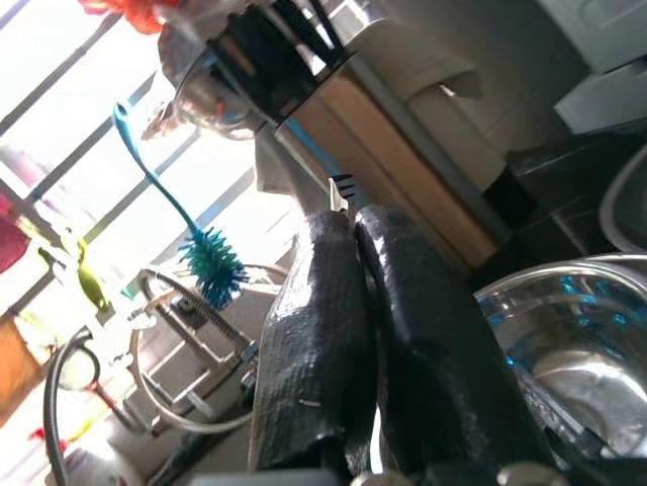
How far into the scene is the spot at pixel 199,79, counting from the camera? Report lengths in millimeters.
Close to 441 millimeters.
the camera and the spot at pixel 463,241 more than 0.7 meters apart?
Nope
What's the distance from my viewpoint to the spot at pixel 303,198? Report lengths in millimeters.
I'd estimate 454 millimeters.
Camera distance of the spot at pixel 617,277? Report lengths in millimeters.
Around 167 millimeters.
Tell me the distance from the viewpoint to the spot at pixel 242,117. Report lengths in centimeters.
Depth: 48.3 centimeters.
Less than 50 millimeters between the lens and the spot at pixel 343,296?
Nope
